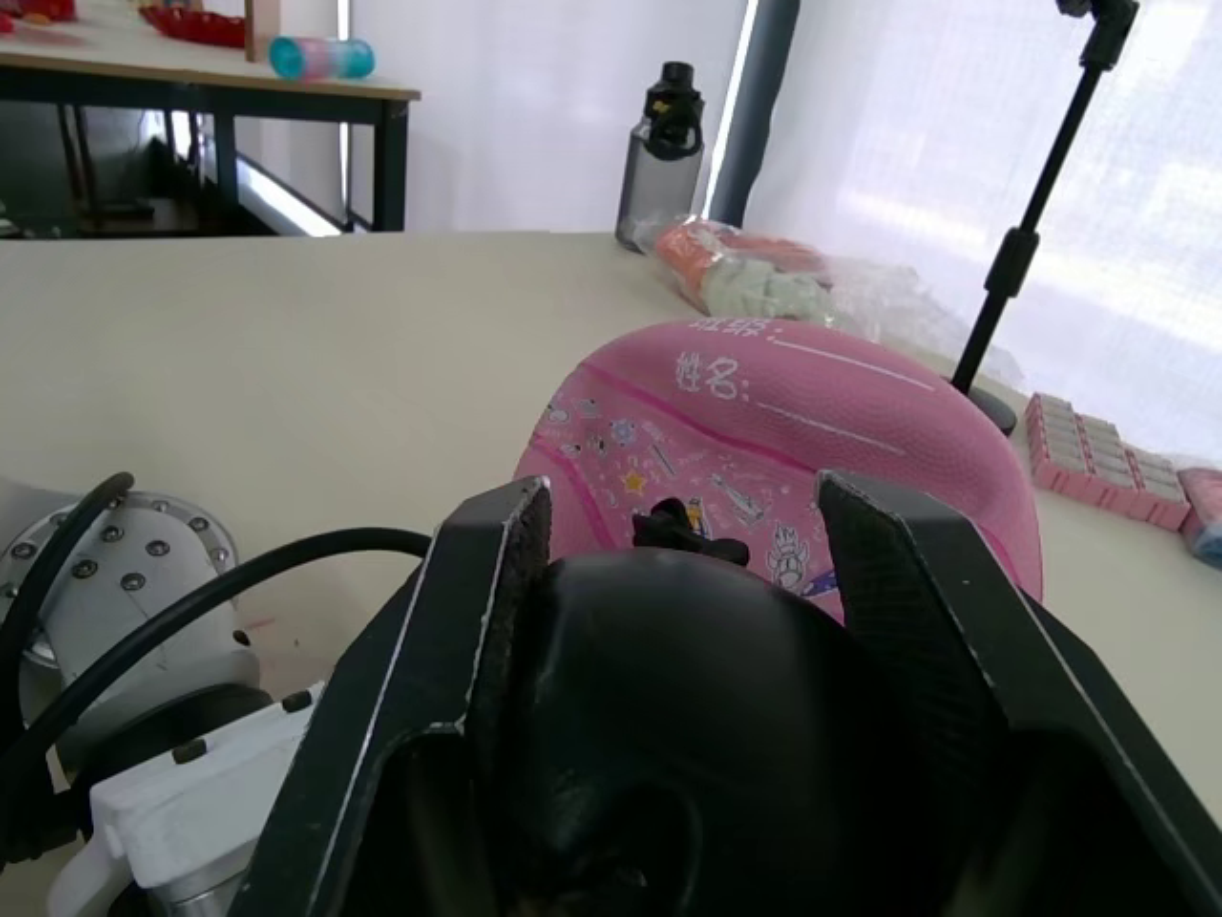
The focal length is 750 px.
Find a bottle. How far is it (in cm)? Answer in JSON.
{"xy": [669, 142], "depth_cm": 85.3}
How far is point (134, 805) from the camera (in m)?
0.127
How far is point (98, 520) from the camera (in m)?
0.203
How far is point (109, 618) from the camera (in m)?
0.186
